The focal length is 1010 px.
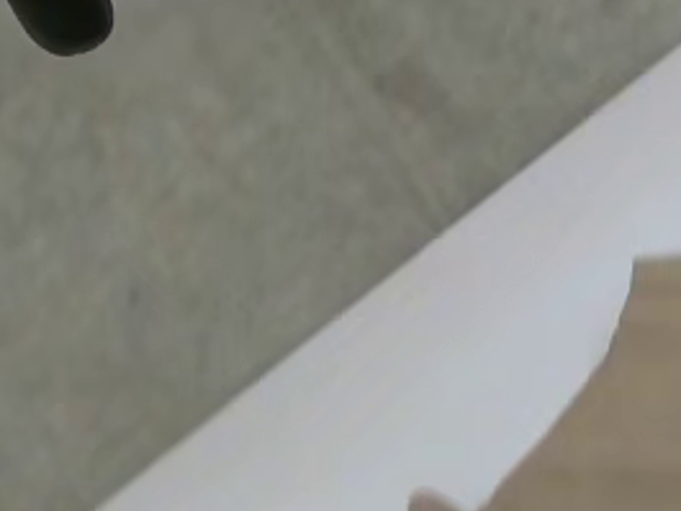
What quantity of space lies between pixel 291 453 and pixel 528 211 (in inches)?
8.99

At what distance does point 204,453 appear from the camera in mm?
676

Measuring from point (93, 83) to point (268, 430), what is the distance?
249mm

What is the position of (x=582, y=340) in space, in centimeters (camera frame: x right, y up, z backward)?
(12.8, -4.5, -52.7)

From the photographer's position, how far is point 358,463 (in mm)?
562

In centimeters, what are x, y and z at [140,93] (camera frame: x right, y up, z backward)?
(-13.0, 10.7, -66.9)

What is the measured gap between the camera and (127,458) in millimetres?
705

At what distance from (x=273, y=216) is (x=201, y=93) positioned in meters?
0.098

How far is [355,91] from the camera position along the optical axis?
2.330 feet

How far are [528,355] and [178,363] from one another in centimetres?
26.5

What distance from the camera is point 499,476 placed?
0.482 metres

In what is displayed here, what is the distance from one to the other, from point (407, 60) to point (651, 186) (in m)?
0.204

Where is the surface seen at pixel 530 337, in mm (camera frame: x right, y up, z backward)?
(107, -45, -559)

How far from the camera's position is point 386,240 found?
2.405 ft

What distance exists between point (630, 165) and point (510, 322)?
150 mm

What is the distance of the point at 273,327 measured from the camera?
0.720 meters

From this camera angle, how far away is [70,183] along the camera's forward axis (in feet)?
2.187

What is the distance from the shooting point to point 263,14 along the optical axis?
26.92 inches
